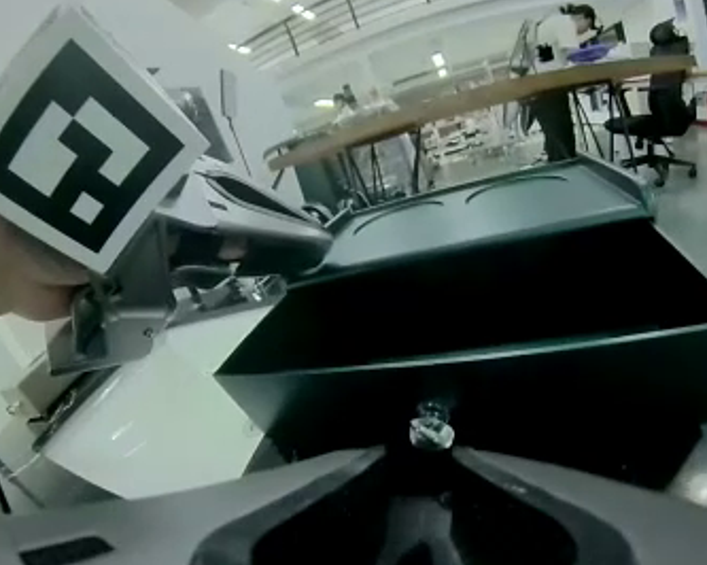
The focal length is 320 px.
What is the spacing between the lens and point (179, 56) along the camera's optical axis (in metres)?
2.438

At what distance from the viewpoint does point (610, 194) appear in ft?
0.503

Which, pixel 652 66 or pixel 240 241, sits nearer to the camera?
pixel 240 241

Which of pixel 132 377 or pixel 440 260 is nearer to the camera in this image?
pixel 440 260

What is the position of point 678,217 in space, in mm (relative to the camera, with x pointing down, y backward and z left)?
(-376, -1171, -1704)

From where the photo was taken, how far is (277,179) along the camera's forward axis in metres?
3.153

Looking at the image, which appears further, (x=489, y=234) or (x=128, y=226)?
(x=489, y=234)

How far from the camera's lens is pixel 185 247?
0.149 m

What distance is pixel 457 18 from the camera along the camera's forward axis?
162.25 inches

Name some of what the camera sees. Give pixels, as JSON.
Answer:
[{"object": "small clear knob", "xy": [429, 425]}]

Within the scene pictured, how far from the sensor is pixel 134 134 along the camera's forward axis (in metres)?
0.113

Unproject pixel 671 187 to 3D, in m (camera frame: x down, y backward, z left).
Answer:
(-0.670, -1.457, -2.069)

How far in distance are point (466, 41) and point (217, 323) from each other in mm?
6065

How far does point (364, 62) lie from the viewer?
16.323 feet

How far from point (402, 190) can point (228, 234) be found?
2964 millimetres

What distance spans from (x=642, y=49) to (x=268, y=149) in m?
6.024

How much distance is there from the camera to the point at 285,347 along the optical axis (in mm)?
223

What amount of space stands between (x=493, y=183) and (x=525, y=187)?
0.043 meters
